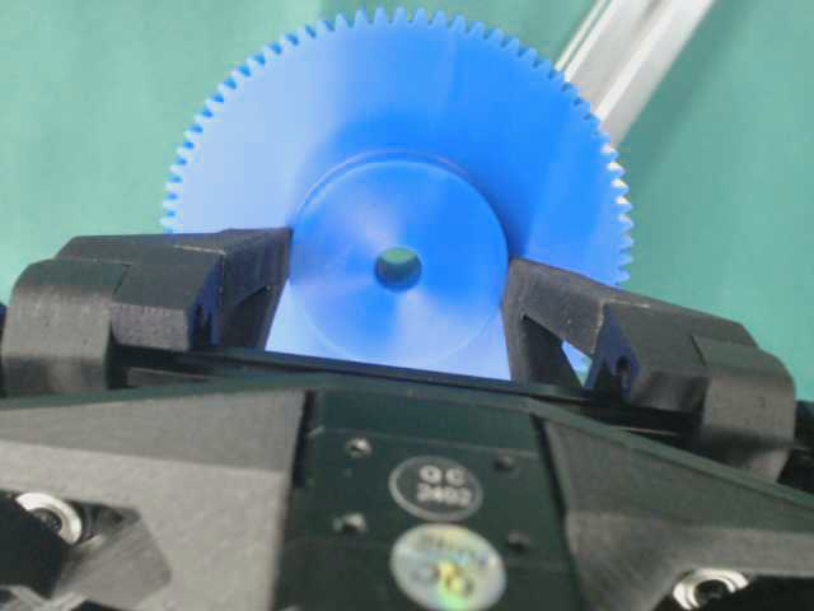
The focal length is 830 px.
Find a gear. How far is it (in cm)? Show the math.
Position in the image: (425, 153)
Edge pixels: (273, 44), (499, 310)
Size in pixels = sqrt((499 - 273)^2 + (310 - 44)^2) = 349 px
Real size: about 7.4 cm
Distance from the camera = focal length * real size / size in pixels = 830 * 7.4 / 349 = 17.6 cm
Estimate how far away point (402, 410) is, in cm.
9.8
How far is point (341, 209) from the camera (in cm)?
17.6
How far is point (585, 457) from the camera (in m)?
0.097
